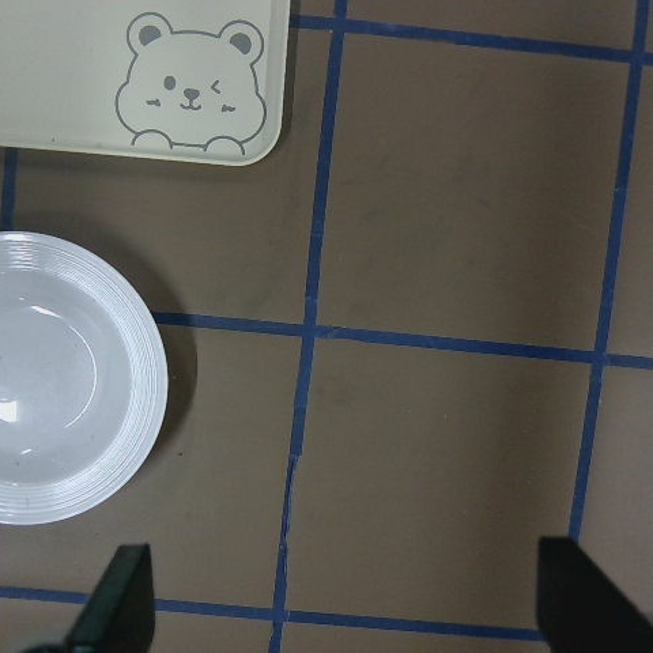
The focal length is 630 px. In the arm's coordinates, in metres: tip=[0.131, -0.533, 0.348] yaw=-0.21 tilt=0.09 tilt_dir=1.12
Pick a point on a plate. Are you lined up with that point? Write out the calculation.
Plate: pixel (21, 366)
Spot straight below the gripper: (301, 389)
Error right in the picture: about -0.223 m
Error up in the picture: about 0.025 m
Picture right, in the arm's axes = (cos(yaw), sin(yaw)) = (cos(-0.21), sin(-0.21)) = (0.978, -0.208)
Picture up, in the arm's axes = (-sin(yaw), cos(yaw)) = (0.208, 0.978)
Move = error right * picture right + error up * picture up = -0.223 * (0.978, -0.208) + 0.025 * (0.208, 0.978) = (-0.213, 0.071) m
Target = tip + move = (0.131, -0.533) + (-0.213, 0.071) = (-0.082, -0.462) m
Distance to move = sqrt((-0.213)^2 + 0.071^2) = 0.225 m
Lined up (within 0.02 m)? 0.225 >= 0.02, so no
